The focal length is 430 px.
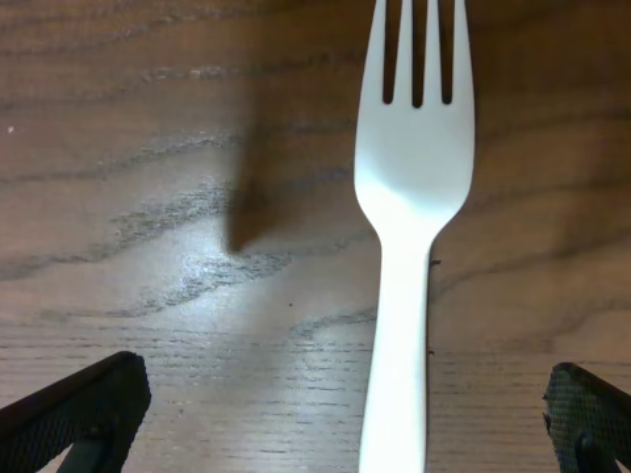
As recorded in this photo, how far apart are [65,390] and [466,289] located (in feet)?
0.311

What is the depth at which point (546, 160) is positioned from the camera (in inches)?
3.85

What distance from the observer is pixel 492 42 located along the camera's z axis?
0.089 meters

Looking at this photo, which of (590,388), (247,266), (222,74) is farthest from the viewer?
(247,266)

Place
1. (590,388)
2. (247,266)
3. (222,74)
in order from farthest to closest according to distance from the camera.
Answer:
1. (247,266)
2. (222,74)
3. (590,388)

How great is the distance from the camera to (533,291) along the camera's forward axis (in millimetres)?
113

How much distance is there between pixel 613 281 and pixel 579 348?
2.3cm

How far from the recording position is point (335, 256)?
0.383 ft

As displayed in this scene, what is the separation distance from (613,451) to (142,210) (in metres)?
0.119

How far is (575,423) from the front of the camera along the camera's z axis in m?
0.081

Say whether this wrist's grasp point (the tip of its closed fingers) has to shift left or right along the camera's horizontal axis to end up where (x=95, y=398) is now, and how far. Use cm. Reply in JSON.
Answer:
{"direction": "left", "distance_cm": 4.7}

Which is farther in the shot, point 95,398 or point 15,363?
point 15,363

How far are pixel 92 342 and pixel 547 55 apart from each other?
6.03 inches

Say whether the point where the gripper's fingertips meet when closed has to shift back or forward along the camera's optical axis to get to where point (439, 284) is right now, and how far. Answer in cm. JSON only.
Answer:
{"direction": "forward", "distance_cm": 2.1}

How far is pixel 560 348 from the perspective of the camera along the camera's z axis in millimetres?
119

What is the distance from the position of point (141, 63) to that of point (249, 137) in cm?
3.0

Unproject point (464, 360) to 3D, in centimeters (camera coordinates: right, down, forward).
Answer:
(4.5, 3.7, 12.6)

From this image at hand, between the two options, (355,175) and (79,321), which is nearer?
(355,175)

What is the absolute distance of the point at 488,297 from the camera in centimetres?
11.6

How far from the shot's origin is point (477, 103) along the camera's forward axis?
94 mm

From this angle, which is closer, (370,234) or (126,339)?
(370,234)

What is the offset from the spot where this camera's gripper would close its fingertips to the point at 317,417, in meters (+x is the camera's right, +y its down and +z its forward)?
(-0.005, 0.027, 0.050)

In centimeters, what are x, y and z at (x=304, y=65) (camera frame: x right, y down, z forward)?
(-0.2, -3.9, 9.6)

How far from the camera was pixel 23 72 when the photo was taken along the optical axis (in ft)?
0.350

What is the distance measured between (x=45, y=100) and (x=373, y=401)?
124mm

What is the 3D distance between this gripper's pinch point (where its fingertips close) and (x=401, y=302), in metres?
0.033

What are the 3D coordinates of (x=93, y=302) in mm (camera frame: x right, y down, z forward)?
(-68, 21, 136)
